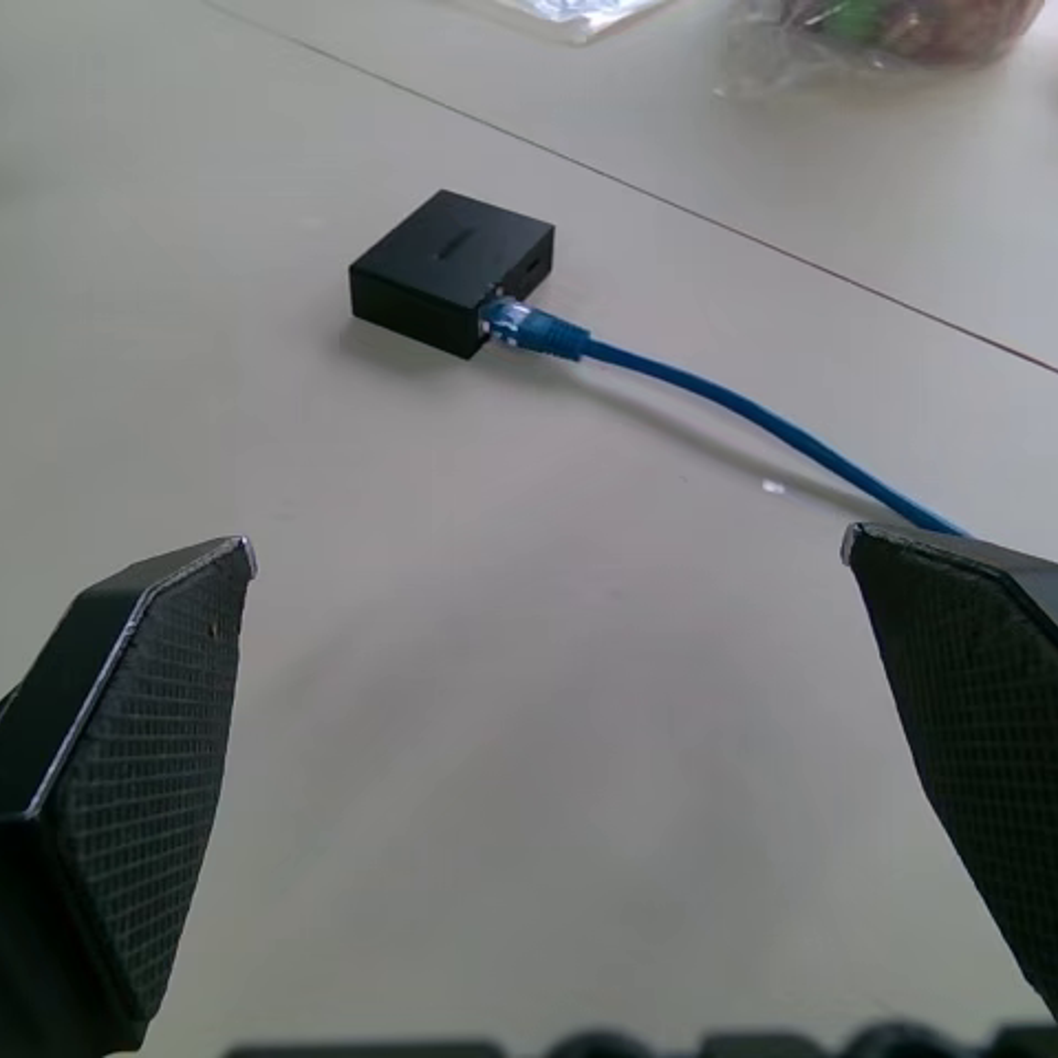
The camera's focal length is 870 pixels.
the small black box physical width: 0.05 meters.
